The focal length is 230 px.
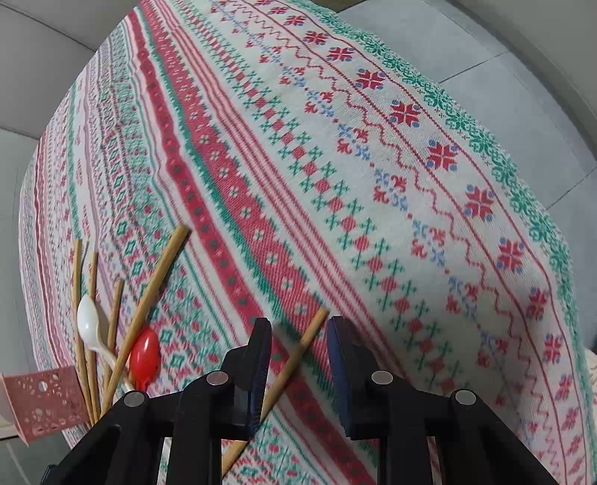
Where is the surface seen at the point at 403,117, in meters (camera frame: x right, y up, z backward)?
(0.054, 0.067, -0.112)

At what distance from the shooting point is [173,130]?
6.16 inches

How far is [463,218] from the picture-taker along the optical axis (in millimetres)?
101

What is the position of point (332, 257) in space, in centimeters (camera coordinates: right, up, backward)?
(1.5, -0.5, -12.0)

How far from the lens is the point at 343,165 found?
120 mm

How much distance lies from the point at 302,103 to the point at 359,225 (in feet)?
0.243

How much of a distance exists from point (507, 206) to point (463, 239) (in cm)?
3.1

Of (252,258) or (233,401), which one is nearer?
(233,401)

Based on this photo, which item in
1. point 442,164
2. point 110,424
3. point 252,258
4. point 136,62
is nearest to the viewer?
point 110,424

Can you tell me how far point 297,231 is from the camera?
0.413 feet

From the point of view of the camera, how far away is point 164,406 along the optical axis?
60 mm

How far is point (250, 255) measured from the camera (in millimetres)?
134

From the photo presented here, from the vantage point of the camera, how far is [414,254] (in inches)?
4.25

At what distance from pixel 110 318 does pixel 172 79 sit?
0.685ft

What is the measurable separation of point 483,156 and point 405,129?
0.141ft

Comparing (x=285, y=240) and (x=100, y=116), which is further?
(x=100, y=116)

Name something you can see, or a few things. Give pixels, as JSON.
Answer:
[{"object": "holder", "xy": [40, 402]}]

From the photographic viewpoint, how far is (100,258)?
0.579 feet
